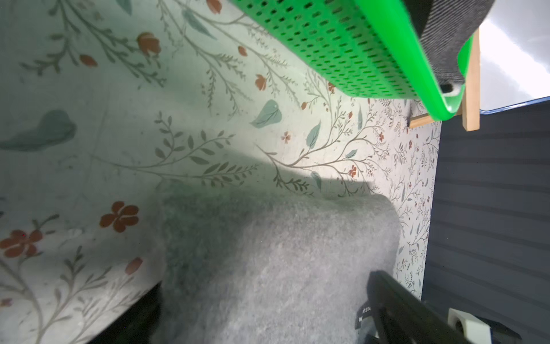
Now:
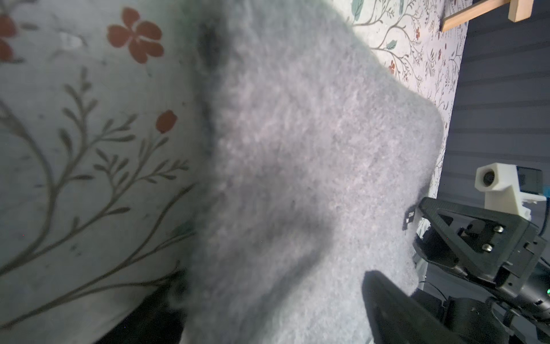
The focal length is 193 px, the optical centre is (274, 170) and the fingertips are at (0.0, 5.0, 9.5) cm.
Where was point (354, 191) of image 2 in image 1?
[287, 310]
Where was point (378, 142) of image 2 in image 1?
[308, 270]
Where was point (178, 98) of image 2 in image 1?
[144, 248]
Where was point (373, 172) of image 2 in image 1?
[306, 292]
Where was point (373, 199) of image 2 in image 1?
[311, 312]
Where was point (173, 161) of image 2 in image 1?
[135, 293]
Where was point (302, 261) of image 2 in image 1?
out of view
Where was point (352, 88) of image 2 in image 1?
[277, 243]
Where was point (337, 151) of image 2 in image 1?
[263, 289]
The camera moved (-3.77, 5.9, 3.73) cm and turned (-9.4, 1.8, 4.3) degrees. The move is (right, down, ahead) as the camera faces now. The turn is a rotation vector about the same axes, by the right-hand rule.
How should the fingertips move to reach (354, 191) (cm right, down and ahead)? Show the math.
Match in image 1: (287, 310)
Lens distortion: small, but non-square pixels can throw off triangulation
Depth by eye: about 11.7 cm
Right of the camera = (x - centre x) * depth / focal length = (354 - 274) * 11.7 / 193 = 4.8 cm
Down from the camera = (y - centre y) * depth / focal length = (191 - 170) * 11.7 / 193 = 1.3 cm
Offset = (right, down, depth) - fingertips = (4.8, 1.3, 11.7) - (0.0, 5.0, 9.5) = (4.8, -3.7, 2.2) cm
Between the fingers? no
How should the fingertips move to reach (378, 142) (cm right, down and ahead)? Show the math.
Match in image 1: (308, 270)
Lens distortion: small, but non-square pixels can throw off triangulation
Depth by eye: about 12.1 cm
Right of the camera = (x - centre x) * depth / focal length = (378 - 274) * 12.1 / 193 = 6.5 cm
Down from the camera = (y - centre y) * depth / focal length = (142 - 170) * 12.1 / 193 = -1.8 cm
Offset = (right, down, depth) - fingertips = (6.5, -1.8, 12.1) - (0.0, 5.0, 9.5) = (6.5, -6.8, 2.6) cm
Between the fingers? no
